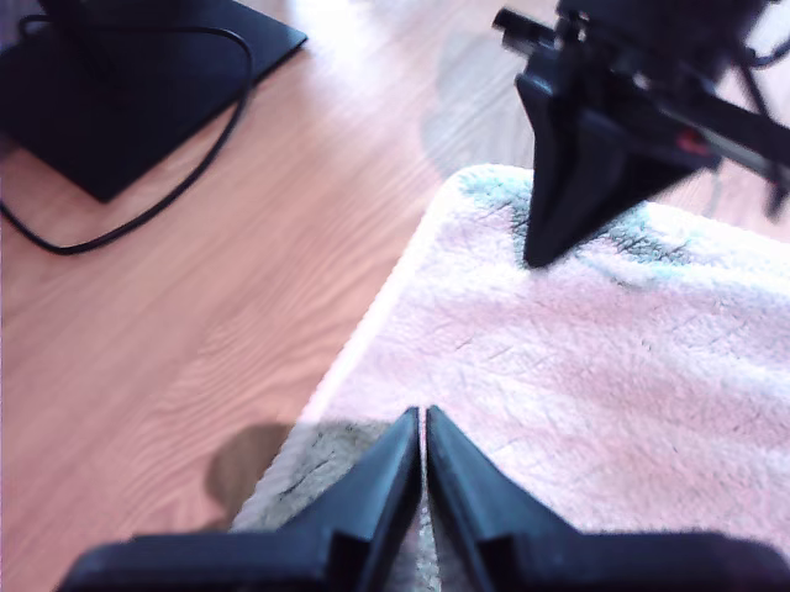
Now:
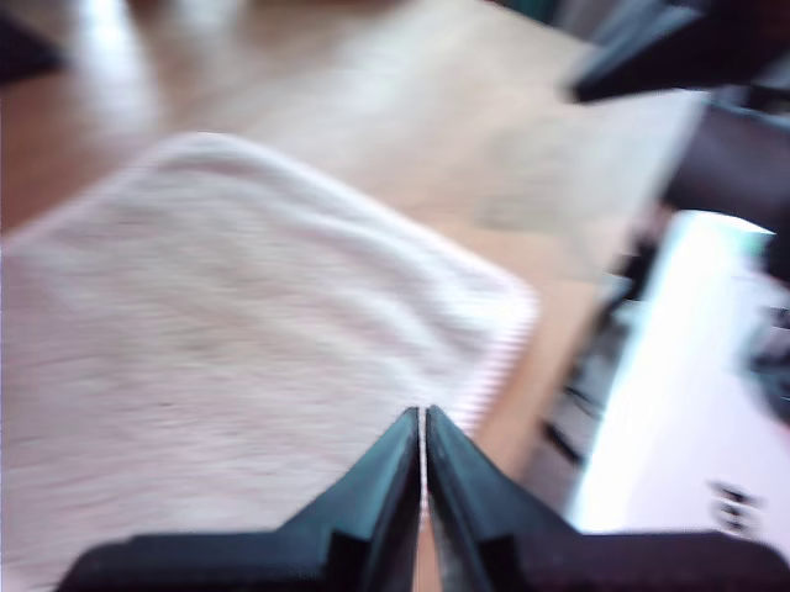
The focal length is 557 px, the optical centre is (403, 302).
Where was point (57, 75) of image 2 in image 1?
[305, 61]
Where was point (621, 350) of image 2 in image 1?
out of view
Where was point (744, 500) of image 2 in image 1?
out of view
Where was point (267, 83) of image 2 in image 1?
hidden
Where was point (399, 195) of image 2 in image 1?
hidden
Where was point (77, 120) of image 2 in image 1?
[345, 115]
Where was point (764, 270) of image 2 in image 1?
out of view
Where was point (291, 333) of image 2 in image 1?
[673, 358]
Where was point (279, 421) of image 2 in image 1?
[700, 478]
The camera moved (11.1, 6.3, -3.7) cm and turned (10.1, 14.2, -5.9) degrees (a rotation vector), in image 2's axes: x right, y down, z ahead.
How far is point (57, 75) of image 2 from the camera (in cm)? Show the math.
In image 1: (305, 61)
Lens distortion: small
Corrected for the turn = (305, 61) rotated by (-10.1, -14.2, 5.9) degrees = (186, 142)
Shift in x = 186 - 57 = 129 px
Pixels from centre = 186 - 403 = -217 px
Depth = (focal length × move right - pixels from centre × move ahead) / shift = (557 × 11.1 - (-217) × (-3.7)) / 129 = (6182.7 - 802.9) / 129 = 5379.8 / 129 = 41.7 cm
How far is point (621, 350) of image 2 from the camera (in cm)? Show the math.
In image 1: out of view, so can't triangulate
Depth ≈ 34.6 cm
